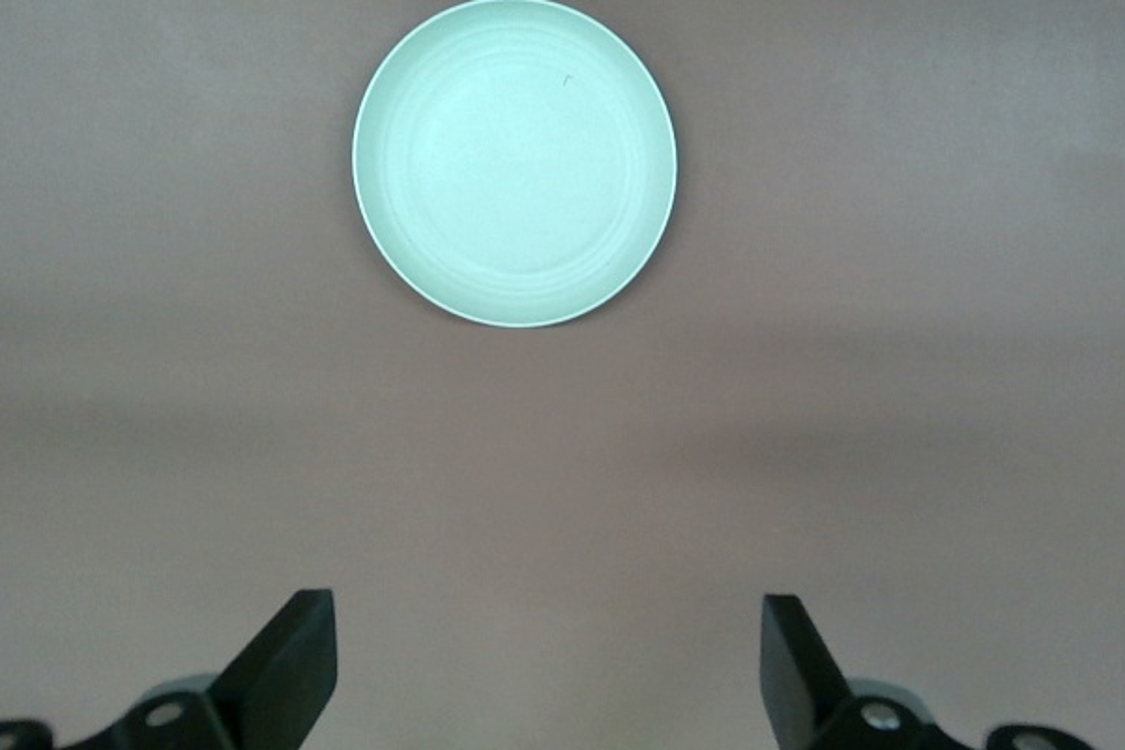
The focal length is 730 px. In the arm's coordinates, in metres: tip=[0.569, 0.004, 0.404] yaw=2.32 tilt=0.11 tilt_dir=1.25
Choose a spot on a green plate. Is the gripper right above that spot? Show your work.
Green plate: at (515, 161)
Spot straight below the gripper: (556, 319)
Offset right in the picture ≈ -0.027 m
Offset up in the picture ≈ 0.115 m
Picture right, in the arm's axes = (cos(yaw), sin(yaw)) = (cos(2.32), sin(2.32)) = (-0.681, 0.732)
Picture up, in the arm's axes = (-sin(yaw), cos(yaw)) = (-0.732, -0.681)
Move = offset right * picture right + offset up * picture up = -0.027 * (-0.681, 0.732) + 0.115 * (-0.732, -0.681) = (-0.066, -0.098) m
Goal = tip + move = (0.569, 0.004) + (-0.066, -0.098) = (0.503, -0.094) m
Distance to move = sqrt((-0.066)^2 + (-0.098)^2) = 0.118 m
Lined up (within 0.02 m)? 0.118 >= 0.02, so no
